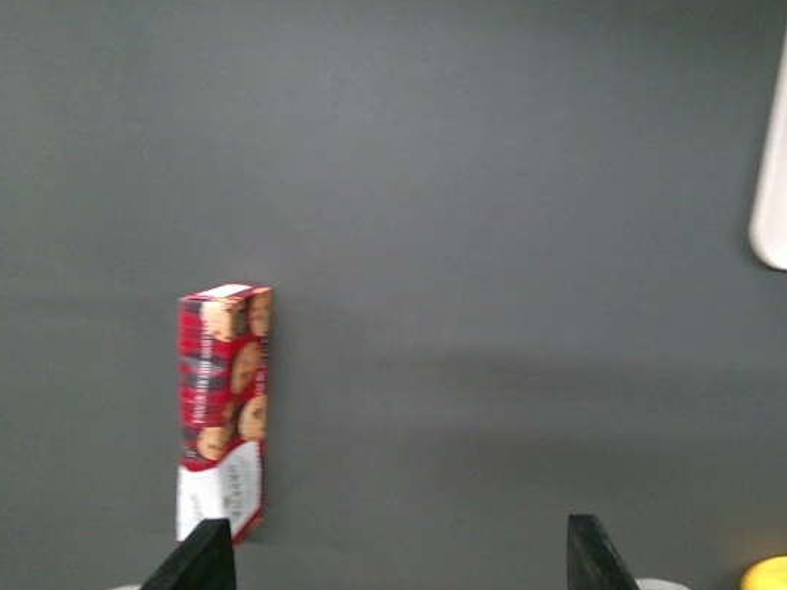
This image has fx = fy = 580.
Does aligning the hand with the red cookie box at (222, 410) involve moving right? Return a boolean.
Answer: False
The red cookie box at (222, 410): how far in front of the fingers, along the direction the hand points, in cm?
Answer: Around 28.6 cm to go.
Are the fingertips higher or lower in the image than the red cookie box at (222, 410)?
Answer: The fingertips are lower in the image.
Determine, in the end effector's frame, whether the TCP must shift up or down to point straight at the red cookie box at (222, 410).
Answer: It's down.
